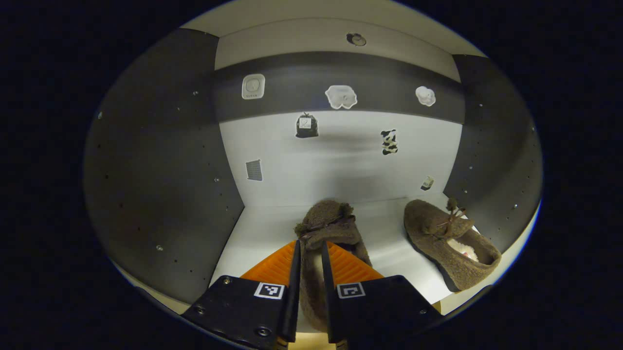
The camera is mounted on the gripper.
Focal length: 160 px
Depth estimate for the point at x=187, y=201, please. About 14.7 cm
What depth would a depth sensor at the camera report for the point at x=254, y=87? About 18.5 cm
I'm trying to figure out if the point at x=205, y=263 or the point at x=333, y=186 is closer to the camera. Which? The point at x=205, y=263
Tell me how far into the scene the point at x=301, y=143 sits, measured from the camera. About 24.0 cm
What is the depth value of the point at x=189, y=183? About 15.3 cm
